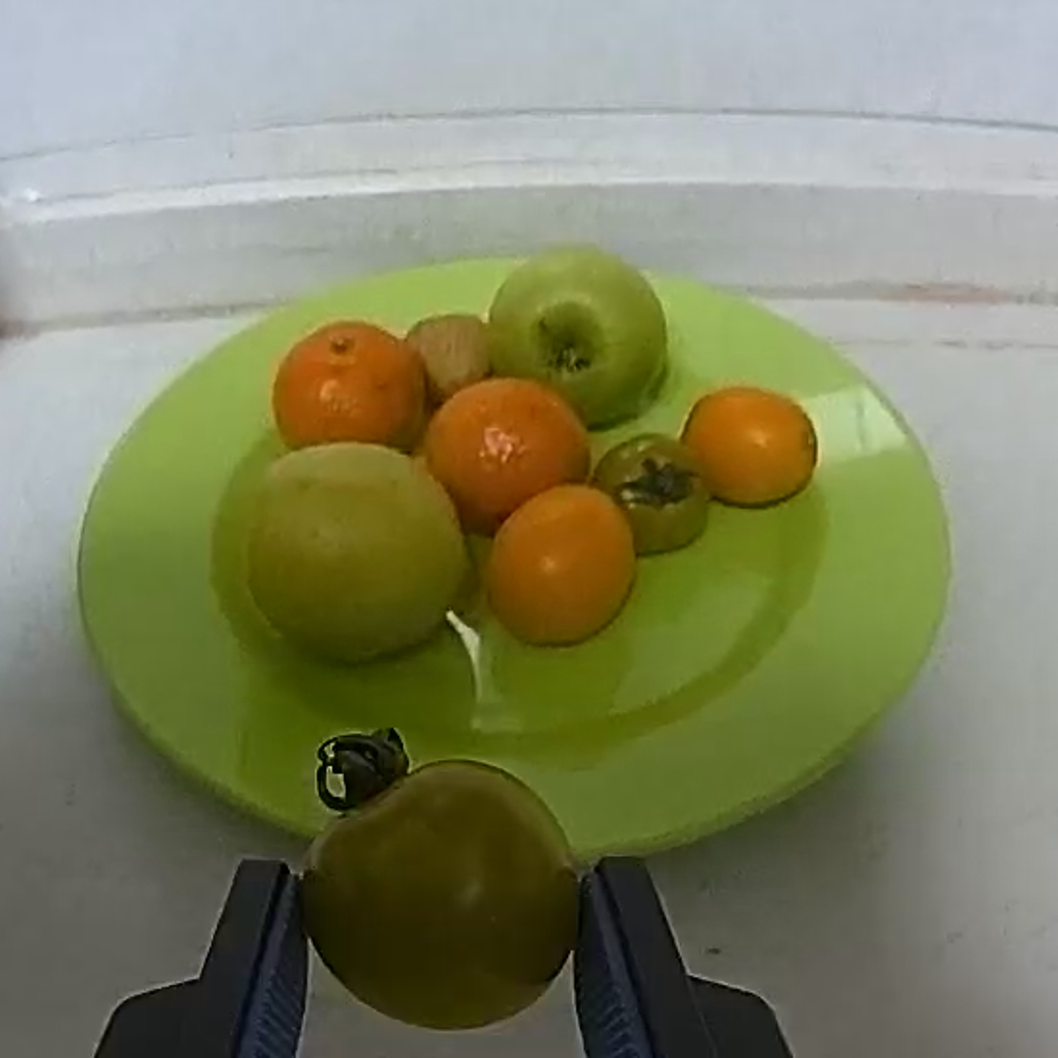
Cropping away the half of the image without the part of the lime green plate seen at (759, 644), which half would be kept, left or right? right
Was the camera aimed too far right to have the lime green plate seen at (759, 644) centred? no
